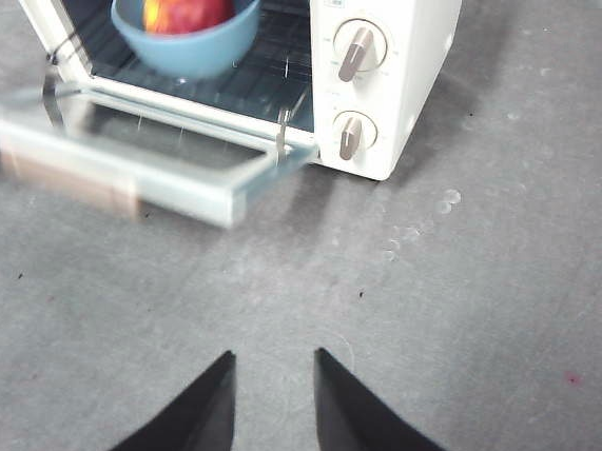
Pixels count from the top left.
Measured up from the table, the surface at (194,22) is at 0.133 meters.
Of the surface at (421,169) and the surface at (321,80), the surface at (421,169) is lower.
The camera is 0.349 meters above the table.
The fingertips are 0.230 meters off the table.
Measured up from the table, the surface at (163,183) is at 0.143 meters.
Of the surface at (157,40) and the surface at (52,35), the surface at (52,35) is lower.
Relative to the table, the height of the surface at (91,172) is 0.143 meters.
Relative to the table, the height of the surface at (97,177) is 0.140 meters.
